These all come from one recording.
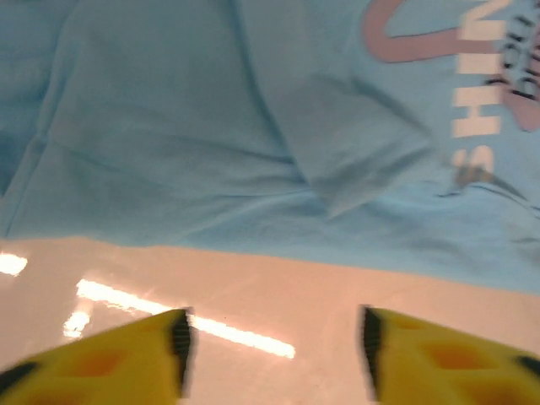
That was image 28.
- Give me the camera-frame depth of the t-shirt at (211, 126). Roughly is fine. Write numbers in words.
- Fourteen centimetres
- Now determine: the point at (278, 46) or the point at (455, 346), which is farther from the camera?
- The point at (278, 46)
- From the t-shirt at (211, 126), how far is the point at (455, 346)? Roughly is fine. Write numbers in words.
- Eleven centimetres
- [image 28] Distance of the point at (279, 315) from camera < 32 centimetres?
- Yes
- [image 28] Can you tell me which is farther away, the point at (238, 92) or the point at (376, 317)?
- The point at (238, 92)
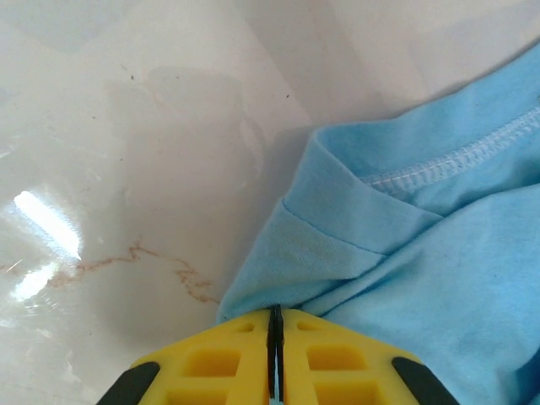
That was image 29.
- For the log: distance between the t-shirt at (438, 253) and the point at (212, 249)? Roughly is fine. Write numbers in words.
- Seven centimetres
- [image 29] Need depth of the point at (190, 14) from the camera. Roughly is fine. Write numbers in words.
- Seven centimetres
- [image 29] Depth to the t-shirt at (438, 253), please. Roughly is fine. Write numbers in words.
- Ten centimetres
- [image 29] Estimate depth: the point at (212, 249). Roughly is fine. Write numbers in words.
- Nine centimetres
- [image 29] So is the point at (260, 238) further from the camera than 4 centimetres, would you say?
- Yes
